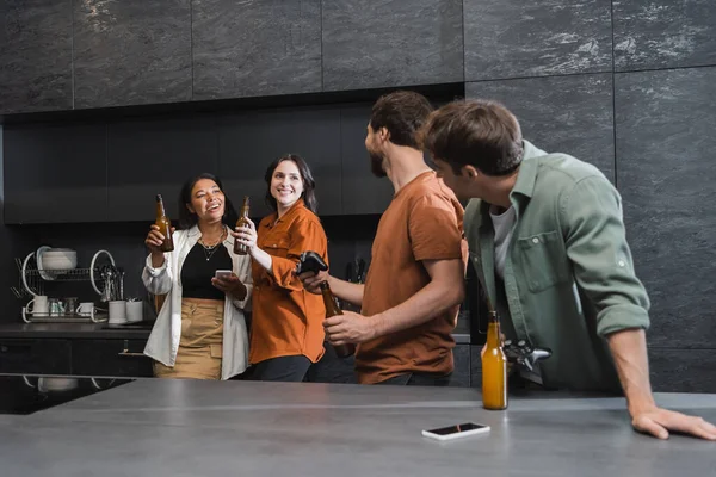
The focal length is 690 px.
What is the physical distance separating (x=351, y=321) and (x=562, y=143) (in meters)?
1.69

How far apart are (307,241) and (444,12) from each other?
4.31 ft

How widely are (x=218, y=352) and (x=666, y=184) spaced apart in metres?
1.93

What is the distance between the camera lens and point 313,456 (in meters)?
1.08

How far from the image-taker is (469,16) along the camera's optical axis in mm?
3035

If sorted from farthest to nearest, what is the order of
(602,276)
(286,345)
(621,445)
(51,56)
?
(51,56), (286,345), (602,276), (621,445)

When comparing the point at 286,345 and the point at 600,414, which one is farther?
the point at 286,345

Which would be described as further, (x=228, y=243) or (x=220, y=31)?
(x=220, y=31)

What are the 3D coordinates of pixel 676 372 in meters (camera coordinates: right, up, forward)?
(1.30, -0.55, 2.82)

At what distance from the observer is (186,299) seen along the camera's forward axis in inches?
106

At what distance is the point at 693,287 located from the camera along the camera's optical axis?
9.24ft

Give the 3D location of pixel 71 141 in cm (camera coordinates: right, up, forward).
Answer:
(-161, 54, 387)

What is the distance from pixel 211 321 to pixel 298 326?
356mm

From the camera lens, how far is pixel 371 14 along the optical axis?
3.22 m

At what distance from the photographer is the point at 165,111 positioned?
3689 millimetres

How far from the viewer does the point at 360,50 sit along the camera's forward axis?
324 cm

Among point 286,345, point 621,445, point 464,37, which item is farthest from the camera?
point 464,37

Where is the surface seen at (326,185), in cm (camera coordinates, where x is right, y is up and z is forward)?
(-16, 27, 351)

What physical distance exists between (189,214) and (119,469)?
1.93 m

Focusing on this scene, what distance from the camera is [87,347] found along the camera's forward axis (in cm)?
336

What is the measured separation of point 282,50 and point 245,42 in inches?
7.8

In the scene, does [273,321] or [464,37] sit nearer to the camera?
[273,321]

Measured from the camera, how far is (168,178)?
3.70 m
